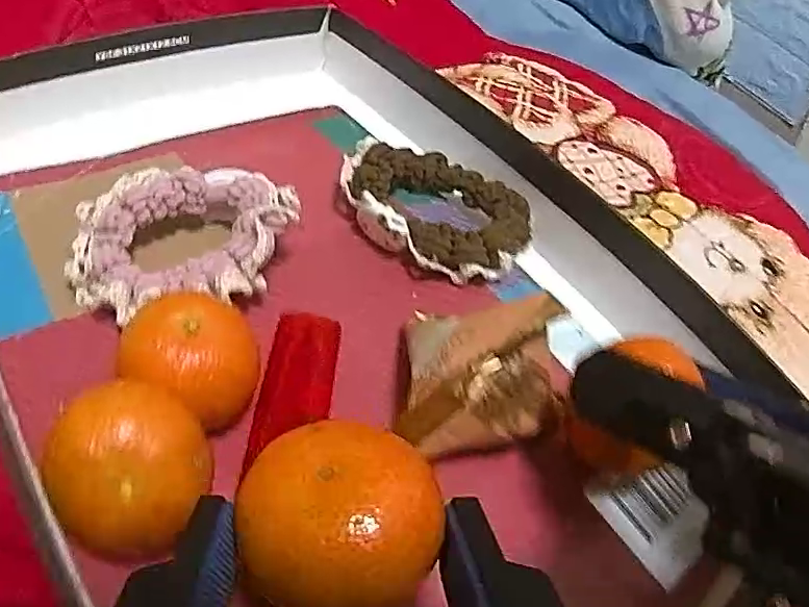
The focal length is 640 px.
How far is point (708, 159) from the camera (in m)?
0.323
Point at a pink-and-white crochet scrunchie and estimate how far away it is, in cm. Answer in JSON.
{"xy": [145, 197], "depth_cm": 19.9}
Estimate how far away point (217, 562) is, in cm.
10.5
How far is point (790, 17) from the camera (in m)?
0.535
